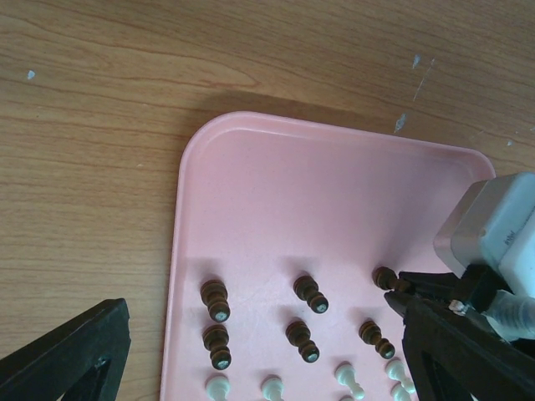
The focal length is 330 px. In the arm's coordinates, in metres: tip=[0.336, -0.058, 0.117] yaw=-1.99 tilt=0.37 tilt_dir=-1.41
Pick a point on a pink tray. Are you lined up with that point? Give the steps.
Pink tray: at (285, 196)
Going straight down, the gripper lands at: (213, 222)
Offset right in the picture ≈ 0.044 m
Offset up in the picture ≈ 0.013 m
Picture right, in the arm's axes = (cos(yaw), sin(yaw)) = (cos(-1.99), sin(-1.99)) = (-0.407, -0.913)
Picture up, in the arm's axes = (-sin(yaw), cos(yaw)) = (0.913, -0.407)
Move = offset right × picture right + offset up × picture up = 0.044 × (-0.407, -0.913) + 0.013 × (0.913, -0.407) = (-0.006, -0.045) m
Target = tip + move = (0.336, -0.058) + (-0.006, -0.045) = (0.330, -0.103) m
Distance to move = √((-0.006)² + (-0.045)²) = 0.045 m
Lined up (within 0.02 m)? 0.045 ≥ 0.02, so no
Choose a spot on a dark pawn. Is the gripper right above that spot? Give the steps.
Dark pawn: at (305, 286)
Going straight down, the gripper lands at: (213, 222)
Offset right in the picture ≈ 0.055 m
Offset up in the picture ≈ -0.045 m
Picture right, in the arm's axes = (cos(yaw), sin(yaw)) = (cos(-1.99), sin(-1.99)) = (-0.407, -0.913)
Picture up, in the arm's axes = (-sin(yaw), cos(yaw)) = (0.913, -0.407)
Move = offset right × picture right + offset up × picture up = 0.055 × (-0.407, -0.913) + (-0.045) × (0.913, -0.407) = (-0.063, -0.032) m
Target = tip + move = (0.336, -0.058) + (-0.063, -0.032) = (0.273, -0.090) m
Distance to move = √((-0.063)² + (-0.032)²) = 0.071 m
Lined up (within 0.02 m)? 0.071 ≥ 0.02, so no
